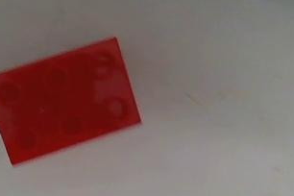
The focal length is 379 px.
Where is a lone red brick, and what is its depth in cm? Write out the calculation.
Position in the image: (62, 100)
Edges: (48, 57), (76, 144)
Size in pixels = sqrt((76 - 48)^2 + (144 - 57)^2) = 91 px
Actual size ≈ 3.1 cm
Depth = focal length * actual size / size in pixels = 379 * 3.1 / 91 = 12.9 cm
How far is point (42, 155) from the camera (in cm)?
12.9
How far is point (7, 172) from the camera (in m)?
0.148
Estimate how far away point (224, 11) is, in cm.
15.0
